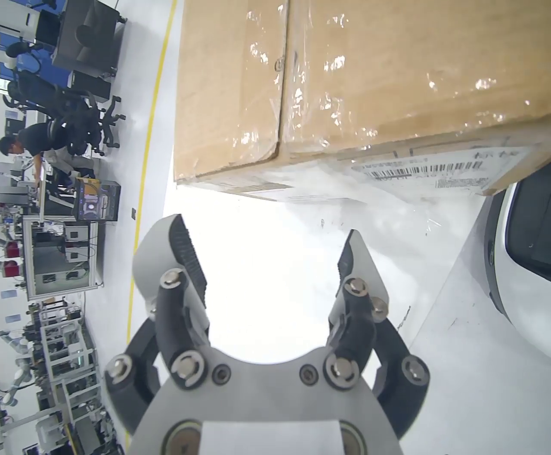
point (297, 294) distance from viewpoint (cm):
31.7
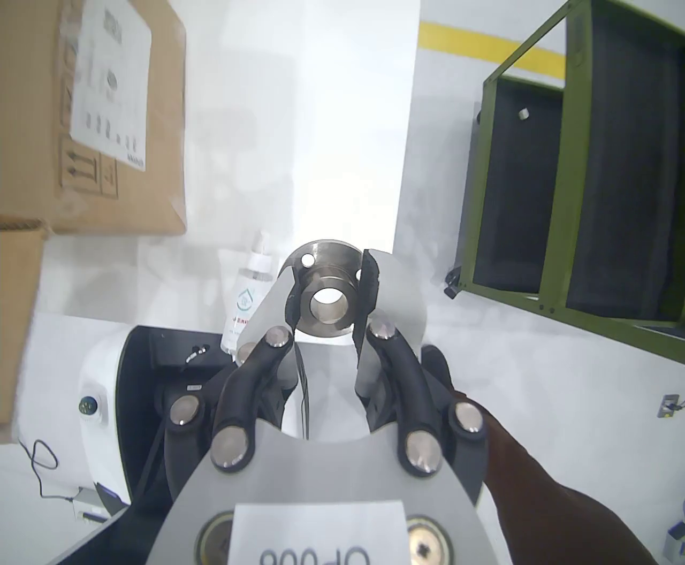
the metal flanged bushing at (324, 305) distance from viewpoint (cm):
12.3
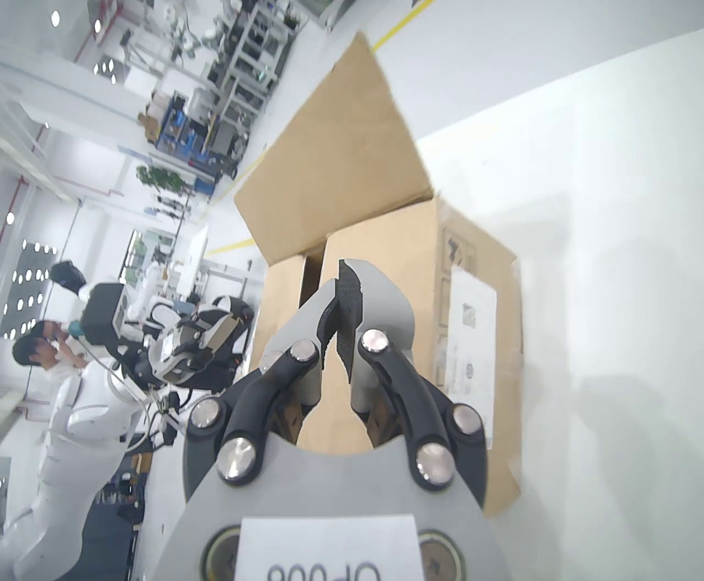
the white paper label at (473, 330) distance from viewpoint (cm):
19.4
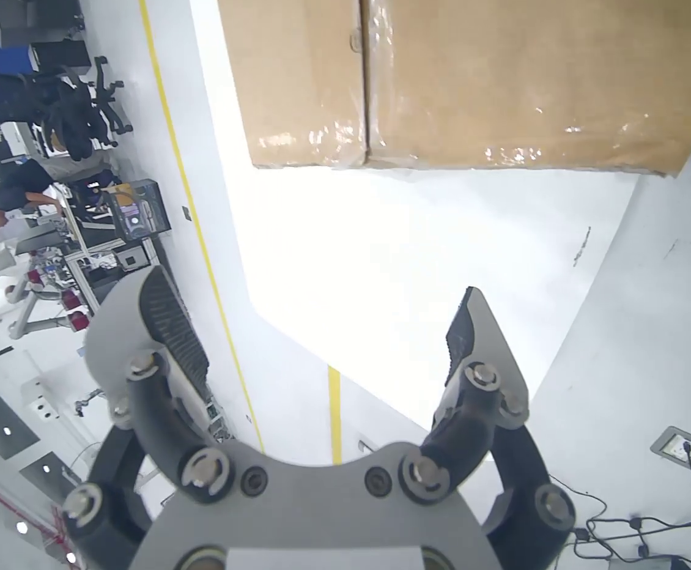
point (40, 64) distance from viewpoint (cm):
214.8
